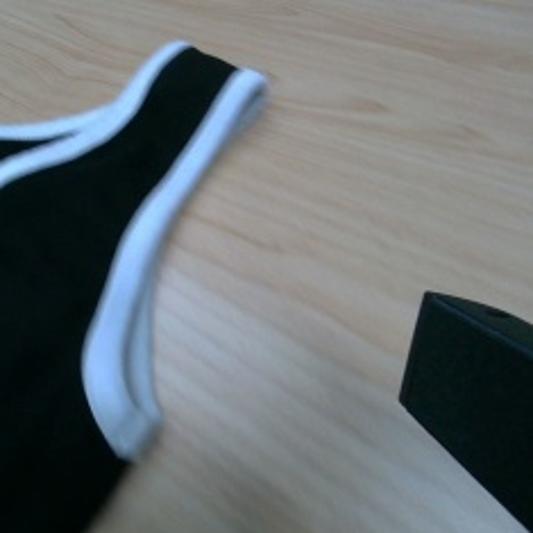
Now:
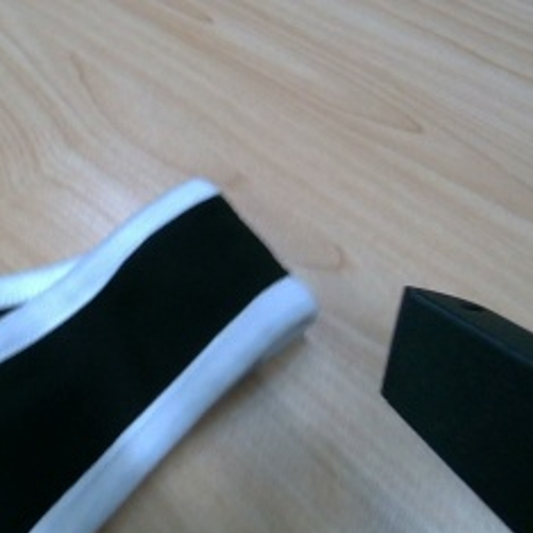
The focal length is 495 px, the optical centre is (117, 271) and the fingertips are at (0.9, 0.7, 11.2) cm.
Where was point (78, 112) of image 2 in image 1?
[76, 42]
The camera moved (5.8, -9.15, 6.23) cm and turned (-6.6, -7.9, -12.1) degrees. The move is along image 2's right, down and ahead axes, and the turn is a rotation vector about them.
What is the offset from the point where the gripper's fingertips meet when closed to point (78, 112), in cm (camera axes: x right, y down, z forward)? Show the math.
Match in image 1: (76, 42)
Lens distortion: small
Corrected for the turn = (76, 42) rotated by (6.6, 7.9, 12.1) degrees = (202, -29)
Disparity in y = -29 - 112 = -141 px
Pixels from centre = -29 - 271 = -300 px
Depth = (focal length · move down - pixels from centre · move ahead) / disparity = (495 · (-9.15) - (-300) · 6.23) / (-141) = (-4529.25 - (-1869)) / (-141) = -2660.25 / (-141) = 18.9 cm
Right of the camera = (x - centre x) · depth / focal length = (78 - 117) · 18.9 / 495 = -1.5 cm
Down from the camera = (y - centre y) · depth / focal length = (112 - 271) · 18.9 / 495 = -6.1 cm
Offset = (right, down, depth) - fingertips = (-1.5, -6.1, 18.9) - (0.9, 0.7, 11.2) = (-2.4, -6.8, 7.7) cm
Between the fingers? no
